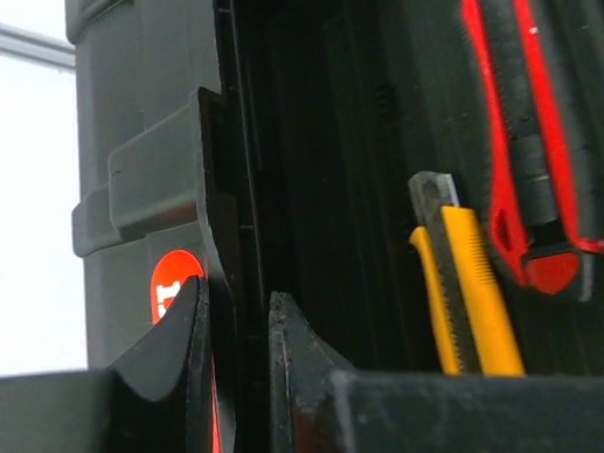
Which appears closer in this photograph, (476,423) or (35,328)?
(476,423)

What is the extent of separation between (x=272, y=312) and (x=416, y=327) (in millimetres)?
101

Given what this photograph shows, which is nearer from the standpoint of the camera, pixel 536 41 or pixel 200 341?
pixel 200 341

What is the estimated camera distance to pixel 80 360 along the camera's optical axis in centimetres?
57.3

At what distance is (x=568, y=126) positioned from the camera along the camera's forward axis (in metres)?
0.17

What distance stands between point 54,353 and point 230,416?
1.702ft

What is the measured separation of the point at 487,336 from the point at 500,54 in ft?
0.33

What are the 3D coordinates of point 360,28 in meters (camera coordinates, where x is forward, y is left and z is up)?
(0.227, -0.025, 0.087)

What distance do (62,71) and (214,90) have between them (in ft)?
2.01

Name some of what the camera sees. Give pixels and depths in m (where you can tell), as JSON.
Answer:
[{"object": "yellow knife", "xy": [474, 293], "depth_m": 0.186}, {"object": "round red sticker", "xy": [171, 287]}]

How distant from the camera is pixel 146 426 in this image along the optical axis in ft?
0.14

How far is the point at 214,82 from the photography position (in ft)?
0.50

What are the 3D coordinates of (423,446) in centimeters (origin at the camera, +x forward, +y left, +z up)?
(3.2, -0.7, -1.4)

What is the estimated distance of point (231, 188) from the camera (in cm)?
14.7

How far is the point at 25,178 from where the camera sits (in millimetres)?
587

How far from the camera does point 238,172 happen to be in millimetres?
150

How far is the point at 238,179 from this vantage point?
0.490 feet
